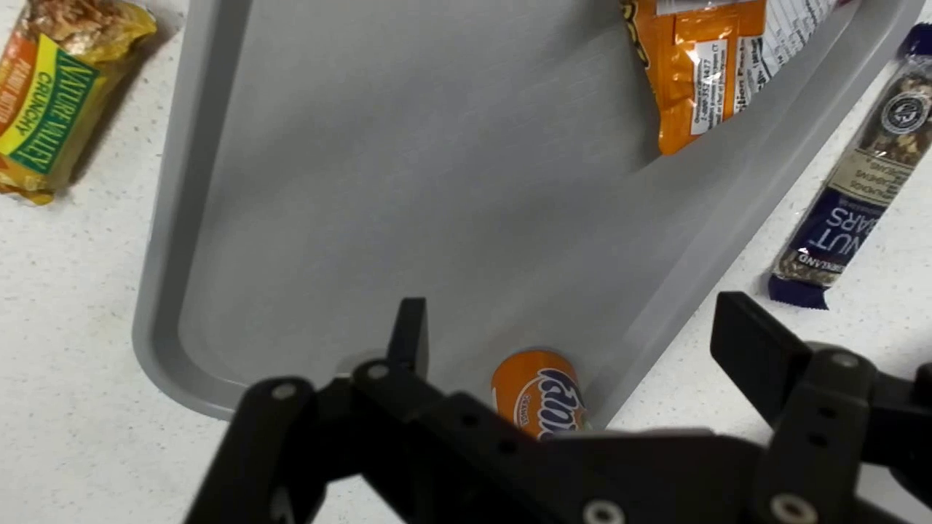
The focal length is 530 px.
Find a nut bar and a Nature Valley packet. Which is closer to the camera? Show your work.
Nut bar: pixel (853, 185), depth ≈ 28.9 cm
Nature Valley packet: pixel (54, 110), depth ≈ 24.4 cm
Compare the depths: 24.4 < 28.9
Answer: Nature Valley packet
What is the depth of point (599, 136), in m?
0.283
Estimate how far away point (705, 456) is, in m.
0.089
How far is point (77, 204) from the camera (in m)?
0.294
